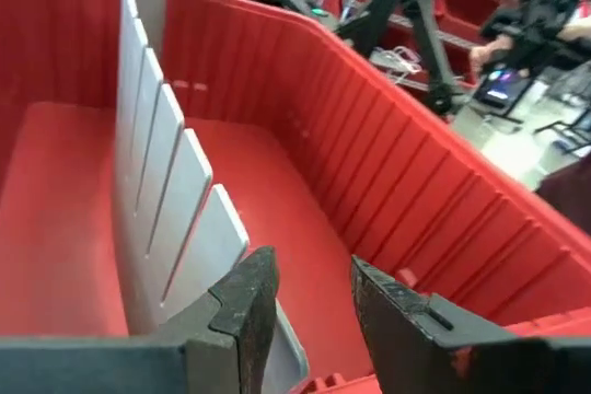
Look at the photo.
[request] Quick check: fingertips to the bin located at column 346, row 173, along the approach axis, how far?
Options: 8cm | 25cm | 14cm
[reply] 25cm
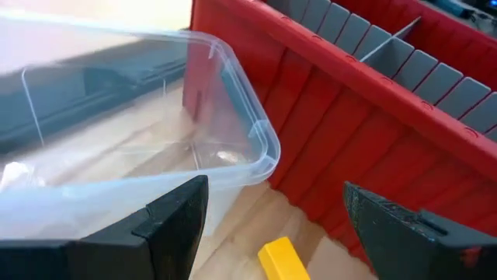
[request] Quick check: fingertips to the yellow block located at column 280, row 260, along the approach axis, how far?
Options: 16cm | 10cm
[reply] 10cm
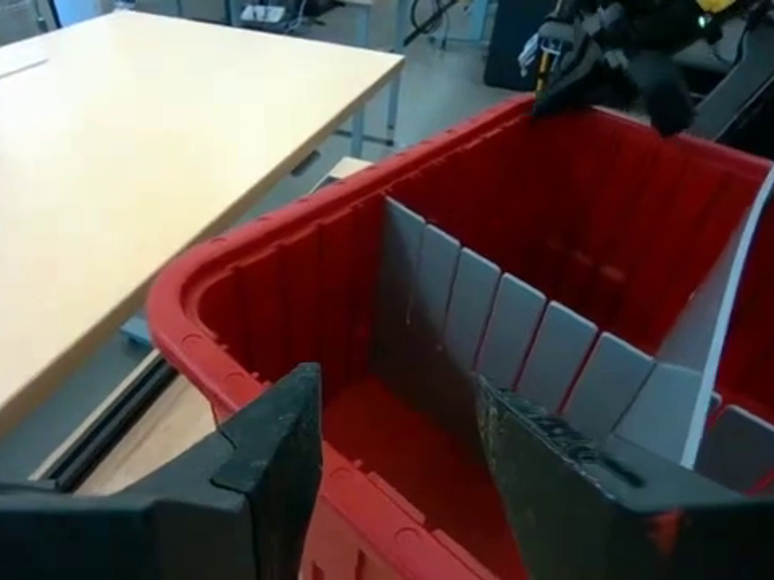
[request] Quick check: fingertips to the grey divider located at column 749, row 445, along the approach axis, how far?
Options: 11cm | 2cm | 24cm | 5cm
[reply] 11cm
